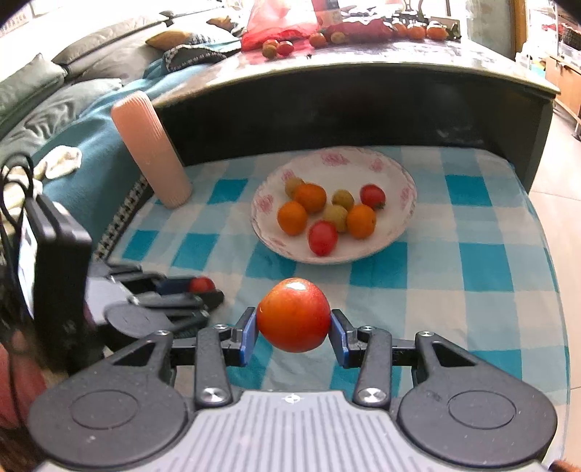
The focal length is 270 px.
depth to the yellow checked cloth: not in this picture
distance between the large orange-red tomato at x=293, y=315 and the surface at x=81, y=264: 11.0cm
